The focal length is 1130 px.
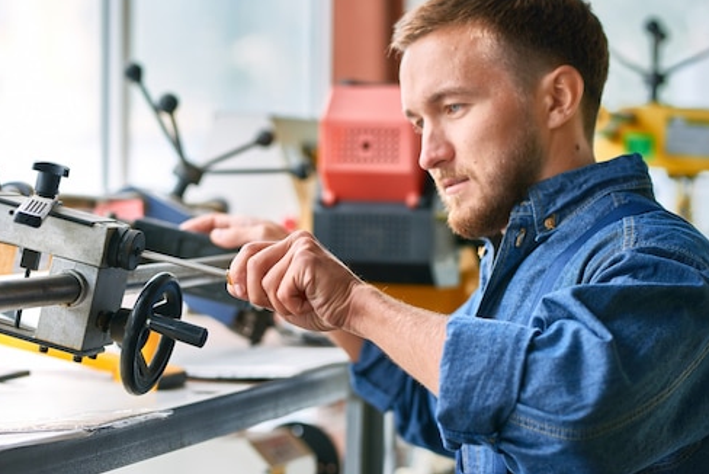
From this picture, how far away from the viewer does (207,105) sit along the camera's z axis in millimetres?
4200

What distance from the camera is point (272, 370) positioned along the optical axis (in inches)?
66.4

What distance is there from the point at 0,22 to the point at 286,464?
63.1 inches

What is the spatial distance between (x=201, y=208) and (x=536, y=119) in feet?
3.23

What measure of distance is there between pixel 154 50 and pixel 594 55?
252 centimetres

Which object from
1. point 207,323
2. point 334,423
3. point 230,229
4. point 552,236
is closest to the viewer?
point 552,236

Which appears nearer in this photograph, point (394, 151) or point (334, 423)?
point (394, 151)

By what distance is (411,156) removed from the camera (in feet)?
7.41

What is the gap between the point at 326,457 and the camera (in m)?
2.27

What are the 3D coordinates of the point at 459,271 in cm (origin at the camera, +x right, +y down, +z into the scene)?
(22, 7, 243)

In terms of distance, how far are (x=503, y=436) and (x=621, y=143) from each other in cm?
206

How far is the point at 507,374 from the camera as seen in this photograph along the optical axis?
1.06 metres

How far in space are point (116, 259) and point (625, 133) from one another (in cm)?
211

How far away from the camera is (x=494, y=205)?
4.71 feet

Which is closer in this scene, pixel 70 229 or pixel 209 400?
pixel 70 229

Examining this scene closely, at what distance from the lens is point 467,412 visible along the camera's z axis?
107cm

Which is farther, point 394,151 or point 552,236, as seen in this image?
point 394,151

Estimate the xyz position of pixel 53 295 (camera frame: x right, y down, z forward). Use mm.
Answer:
(-295, 58, 1102)

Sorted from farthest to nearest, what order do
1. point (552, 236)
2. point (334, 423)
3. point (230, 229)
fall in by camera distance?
1. point (334, 423)
2. point (230, 229)
3. point (552, 236)

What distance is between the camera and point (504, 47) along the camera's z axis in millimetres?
1405

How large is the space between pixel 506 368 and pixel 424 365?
3.9 inches

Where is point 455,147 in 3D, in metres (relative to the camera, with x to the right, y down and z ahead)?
(0.13, -0.11, 1.41)

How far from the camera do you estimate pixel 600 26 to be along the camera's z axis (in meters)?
1.52
